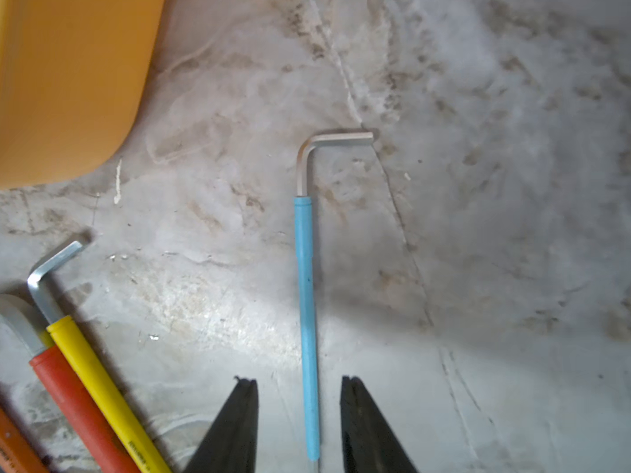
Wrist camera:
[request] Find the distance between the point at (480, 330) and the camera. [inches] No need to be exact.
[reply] Its depth is about 5 in.
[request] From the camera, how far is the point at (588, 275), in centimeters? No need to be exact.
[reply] Around 12 cm.
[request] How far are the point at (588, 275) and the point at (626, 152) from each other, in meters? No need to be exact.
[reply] It's about 0.04 m.
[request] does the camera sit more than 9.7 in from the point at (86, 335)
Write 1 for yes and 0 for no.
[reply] 0
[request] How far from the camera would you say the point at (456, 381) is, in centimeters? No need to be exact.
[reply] The point at (456, 381) sits about 13 cm away.
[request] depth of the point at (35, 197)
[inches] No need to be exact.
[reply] Its depth is about 5 in.
